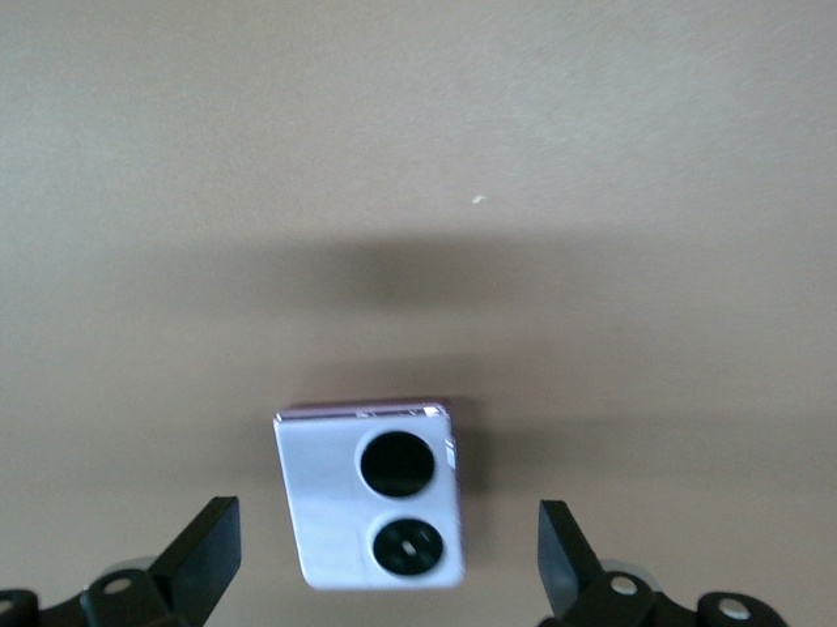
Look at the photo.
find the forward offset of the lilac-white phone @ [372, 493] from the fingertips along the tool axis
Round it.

I'd say 0.05 metres.

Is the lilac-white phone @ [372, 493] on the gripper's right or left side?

Left, I think.

